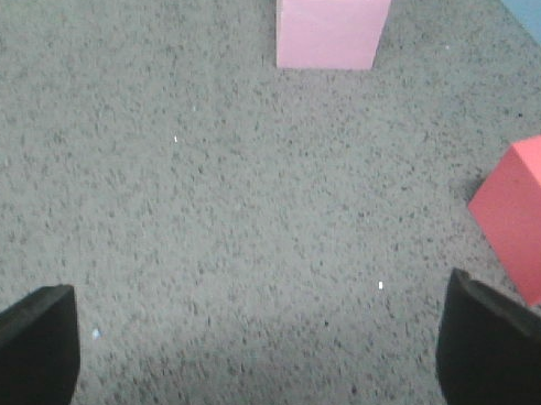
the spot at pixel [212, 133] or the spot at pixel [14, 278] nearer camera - The spot at pixel [14, 278]
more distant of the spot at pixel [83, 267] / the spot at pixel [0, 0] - The spot at pixel [0, 0]
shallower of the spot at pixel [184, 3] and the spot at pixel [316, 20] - The spot at pixel [316, 20]
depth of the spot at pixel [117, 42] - 359 millimeters
